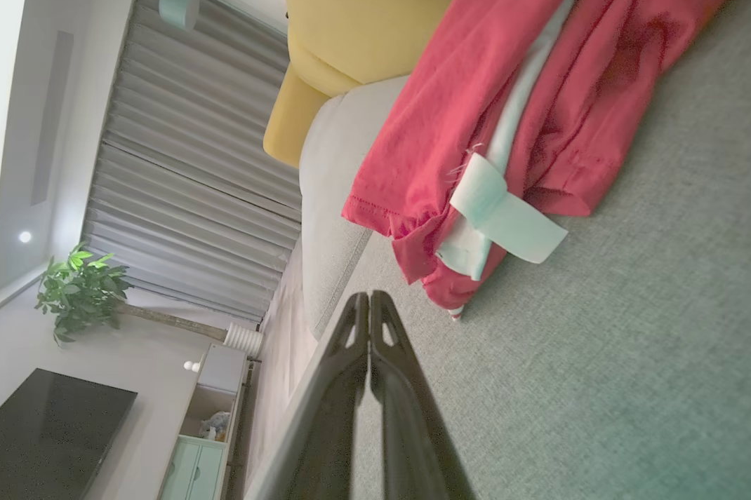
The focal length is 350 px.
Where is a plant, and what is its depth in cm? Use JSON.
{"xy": [81, 294], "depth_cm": 280.9}
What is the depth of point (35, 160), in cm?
283.2
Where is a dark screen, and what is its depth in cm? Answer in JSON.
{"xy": [36, 430], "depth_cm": 205.3}
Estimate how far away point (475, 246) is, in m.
0.173
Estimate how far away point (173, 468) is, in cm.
204.0
